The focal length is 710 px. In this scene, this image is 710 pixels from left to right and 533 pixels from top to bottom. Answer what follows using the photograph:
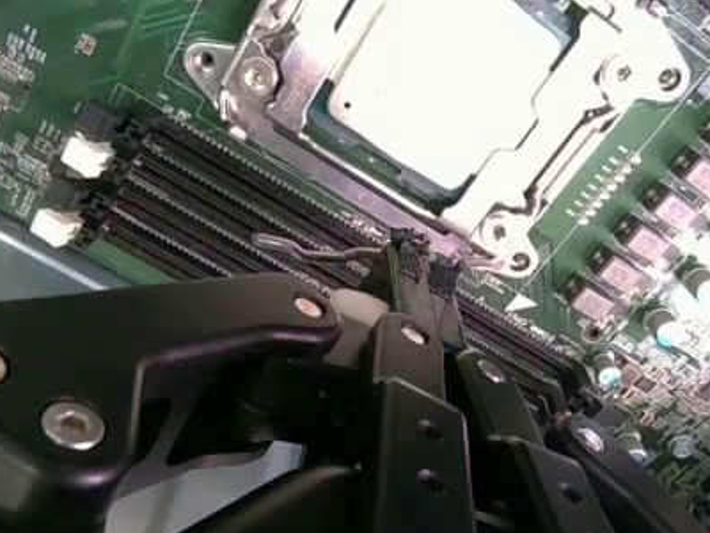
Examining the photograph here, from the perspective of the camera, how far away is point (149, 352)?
86 mm

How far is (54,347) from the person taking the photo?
80 mm

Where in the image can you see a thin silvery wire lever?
[300, 249]

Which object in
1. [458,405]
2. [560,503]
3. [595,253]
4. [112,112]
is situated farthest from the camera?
[595,253]

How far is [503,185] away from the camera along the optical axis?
17.3cm

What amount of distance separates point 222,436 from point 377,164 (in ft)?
0.295

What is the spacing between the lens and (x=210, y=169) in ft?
0.576

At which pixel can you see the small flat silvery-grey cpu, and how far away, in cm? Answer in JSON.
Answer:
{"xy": [457, 50], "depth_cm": 15.9}

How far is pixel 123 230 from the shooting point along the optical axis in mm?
182

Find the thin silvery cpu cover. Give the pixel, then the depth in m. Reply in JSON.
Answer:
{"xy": [315, 25], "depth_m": 0.159}

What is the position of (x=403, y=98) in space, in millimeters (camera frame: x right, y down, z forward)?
(11, -38, 164)

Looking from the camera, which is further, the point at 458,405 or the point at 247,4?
the point at 247,4

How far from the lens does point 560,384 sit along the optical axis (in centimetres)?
20.0

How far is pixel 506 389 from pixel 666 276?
0.296ft

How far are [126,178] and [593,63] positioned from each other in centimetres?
11.3

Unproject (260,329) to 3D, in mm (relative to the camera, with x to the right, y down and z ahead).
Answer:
(-14, 9, 102)

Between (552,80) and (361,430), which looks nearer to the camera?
(361,430)

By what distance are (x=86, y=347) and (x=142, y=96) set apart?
106mm

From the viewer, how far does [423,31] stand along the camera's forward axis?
0.158m

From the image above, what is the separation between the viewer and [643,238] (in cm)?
17.8
